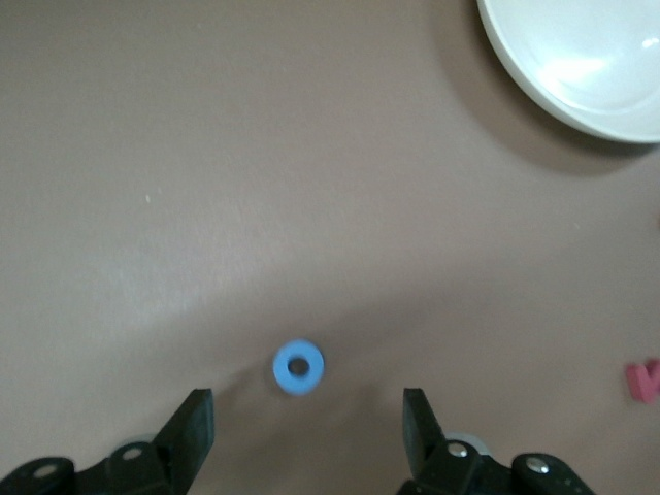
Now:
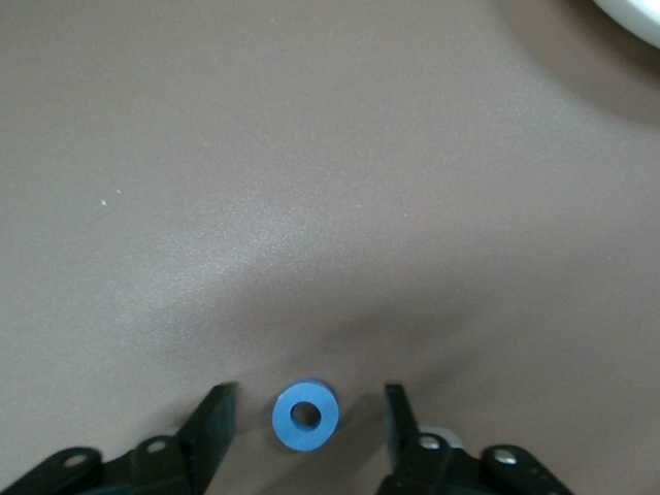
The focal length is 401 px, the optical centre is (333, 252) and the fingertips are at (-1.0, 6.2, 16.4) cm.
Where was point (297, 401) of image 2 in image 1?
[292, 356]
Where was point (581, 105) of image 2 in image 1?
[504, 151]
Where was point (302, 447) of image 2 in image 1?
[297, 392]
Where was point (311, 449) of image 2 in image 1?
[304, 393]
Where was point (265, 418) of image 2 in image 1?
[267, 370]
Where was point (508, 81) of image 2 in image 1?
[455, 131]
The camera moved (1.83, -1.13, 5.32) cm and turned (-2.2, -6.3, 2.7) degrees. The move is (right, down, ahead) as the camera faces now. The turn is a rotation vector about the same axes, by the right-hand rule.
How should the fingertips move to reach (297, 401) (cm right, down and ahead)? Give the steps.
Match in image 1: (292, 356)
Lens distortion: small
Corrected for the turn = (292, 356) rotated by (2.2, 6.3, -2.7) degrees = (341, 340)
Parallax in y = 340 - 401 = -61 px
Pixels from centre = 340 - 252 = 88 px
Depth = (focal length * move down - pixels from centre * move ahead) / parallax = (401 * (-1.13) - 88 * 5.32) / (-61) = (-453.13 - 468.16) / (-61) = -921.29 / (-61) = 15.1 cm
Right of the camera = (x - centre x) * depth / focal length = (297 - 333) * 15.1 / 401 = -1.4 cm
Down from the camera = (y - centre y) * depth / focal length = (401 - 252) * 15.1 / 401 = 5.6 cm
From the fingertips = (right, down, depth) - fingertips = (-1.4, 5.6, 15.1) - (-1.0, 6.2, 16.4) = (-0.4, -0.6, -1.3) cm
Would closing now pinch that exact spot? yes
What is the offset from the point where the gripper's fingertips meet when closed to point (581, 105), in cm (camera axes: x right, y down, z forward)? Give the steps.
Match in image 1: (504, 151)
Lens distortion: small
Corrected for the turn = (504, 151) rotated by (2.2, 6.3, -2.7) degrees = (555, 119)
Parallax in x = 555 - 581 = -26 px
Pixels from centre = 555 - 333 = 222 px
Depth = (focal length * move right - pixels from centre * move ahead) / parallax = (401 * 1.83 - 222 * 5.32) / (-26) = (733.83 - 1181.04) / (-26) = -447.21 / (-26) = 17.2 cm
Right of the camera ≈ 10.8 cm
Down from the camera ≈ -6.4 cm
From the fingertips = (right, down, depth) - fingertips = (10.8, -6.4, 17.2) - (-1.0, 6.2, 16.4) = (11.8, -12.6, 0.8) cm
Would closing now pinch that exact spot? no
